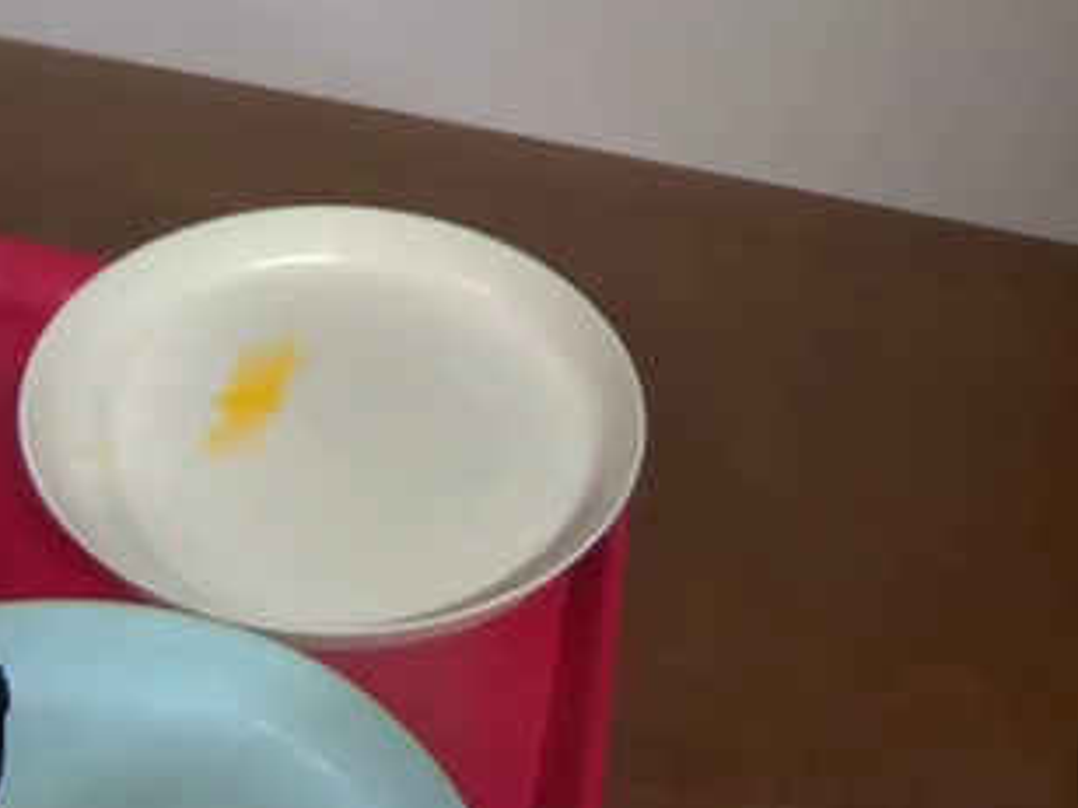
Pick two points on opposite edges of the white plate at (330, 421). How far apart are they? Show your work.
Physical size ≈ 18.4 cm
Opposite edges: (44, 336), (622, 505)
Size in the image = sqrt((622 - 44)^2 + (505 - 336)^2) = 602 px
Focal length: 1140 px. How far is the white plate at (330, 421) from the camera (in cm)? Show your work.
Distance = focal length * physical size / size in the image = 1140 * 18.4 / 602 = 34.8 cm
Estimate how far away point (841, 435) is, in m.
0.428
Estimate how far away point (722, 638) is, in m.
0.329
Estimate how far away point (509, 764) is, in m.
0.276
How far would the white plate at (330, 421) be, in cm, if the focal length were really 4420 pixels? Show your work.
Distance = focal length * physical size / size in the image = 4420 * 18.4 / 602 = 135.1 cm
